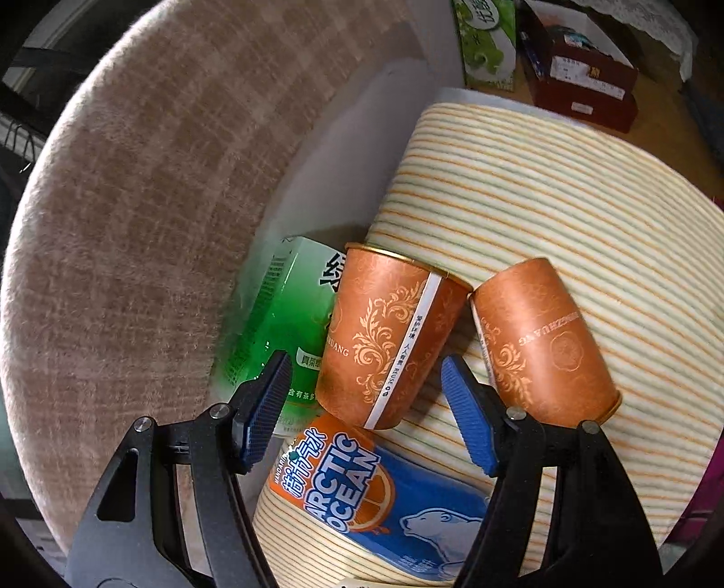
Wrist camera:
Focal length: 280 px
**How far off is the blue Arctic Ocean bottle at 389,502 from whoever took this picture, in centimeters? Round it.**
11 cm

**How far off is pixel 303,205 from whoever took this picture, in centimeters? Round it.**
17 cm

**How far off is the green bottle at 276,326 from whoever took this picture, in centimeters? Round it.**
14 cm

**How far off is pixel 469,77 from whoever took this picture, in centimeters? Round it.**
44 cm

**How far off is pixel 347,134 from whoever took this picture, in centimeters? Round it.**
18 cm

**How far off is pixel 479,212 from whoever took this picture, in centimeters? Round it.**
17 cm

